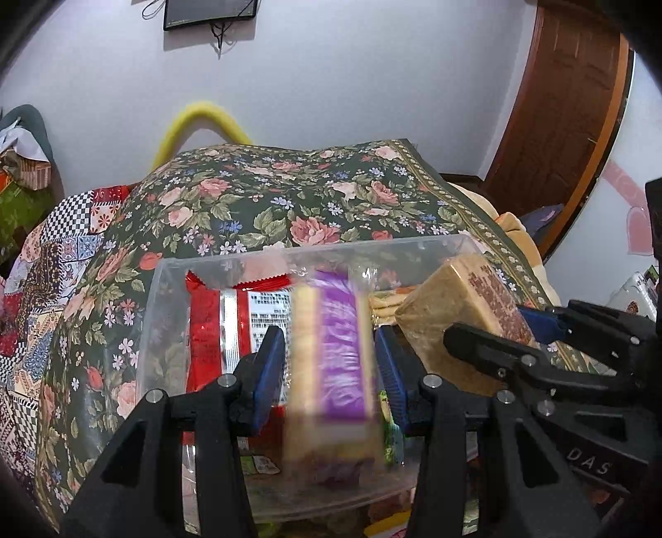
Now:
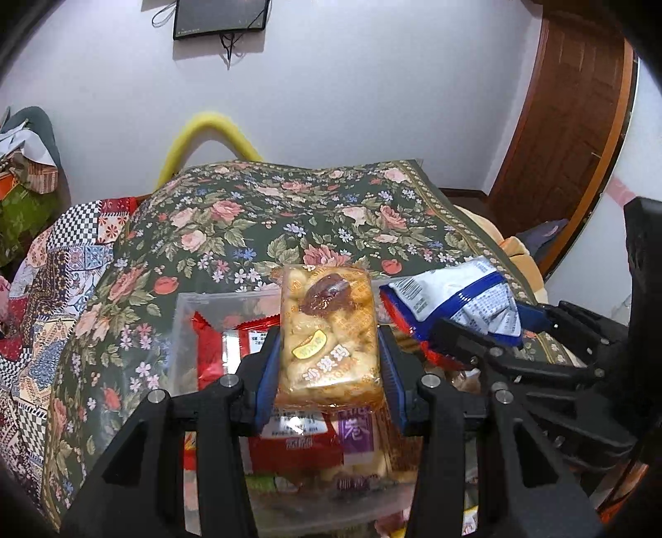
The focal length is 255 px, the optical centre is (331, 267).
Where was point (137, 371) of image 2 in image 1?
[120, 347]
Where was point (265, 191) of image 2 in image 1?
[255, 170]
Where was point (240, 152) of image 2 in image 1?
[231, 138]
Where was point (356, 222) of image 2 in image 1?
[346, 196]
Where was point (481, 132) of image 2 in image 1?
[476, 117]
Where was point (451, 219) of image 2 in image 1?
[444, 194]
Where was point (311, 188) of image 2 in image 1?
[302, 167]
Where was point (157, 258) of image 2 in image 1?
[143, 236]
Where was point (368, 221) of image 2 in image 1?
[359, 195]
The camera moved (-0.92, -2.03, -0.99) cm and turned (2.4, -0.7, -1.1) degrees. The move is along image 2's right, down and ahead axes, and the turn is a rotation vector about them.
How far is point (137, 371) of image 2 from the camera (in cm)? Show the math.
Match in image 1: (120, 347)
Lens distortion: too large to triangulate
Estimated depth ≈ 16.7 cm
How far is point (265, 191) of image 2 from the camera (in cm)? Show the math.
Match in image 1: (255, 170)
Lens distortion: too large to triangulate
Estimated depth ≈ 44.4 cm
